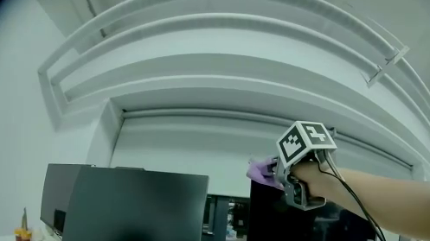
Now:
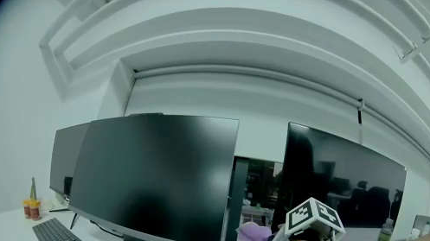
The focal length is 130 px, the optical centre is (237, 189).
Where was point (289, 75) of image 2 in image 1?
[262, 115]
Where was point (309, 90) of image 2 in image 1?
[282, 127]
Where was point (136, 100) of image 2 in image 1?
[124, 140]
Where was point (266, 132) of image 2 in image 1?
[244, 171]
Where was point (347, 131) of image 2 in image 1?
hidden
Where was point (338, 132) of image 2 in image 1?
hidden
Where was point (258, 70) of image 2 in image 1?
[234, 113]
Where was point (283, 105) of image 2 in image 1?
[258, 144]
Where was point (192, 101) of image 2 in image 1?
[175, 144]
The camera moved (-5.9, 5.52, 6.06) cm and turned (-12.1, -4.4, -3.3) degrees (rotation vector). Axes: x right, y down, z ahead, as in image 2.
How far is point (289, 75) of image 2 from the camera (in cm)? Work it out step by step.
In image 1: (262, 115)
Lens distortion: too large to triangulate
Depth by eye ≈ 67.5 cm
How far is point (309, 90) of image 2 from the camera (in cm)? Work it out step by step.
In image 1: (282, 127)
Lens distortion: too large to triangulate
Depth by eye ≈ 72.2 cm
